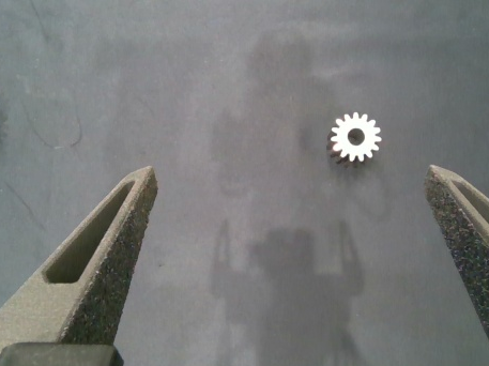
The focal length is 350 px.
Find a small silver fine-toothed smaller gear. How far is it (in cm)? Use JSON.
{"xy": [354, 138], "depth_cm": 30.2}
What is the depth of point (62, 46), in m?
0.33
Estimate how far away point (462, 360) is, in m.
0.29
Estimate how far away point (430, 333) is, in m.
0.30
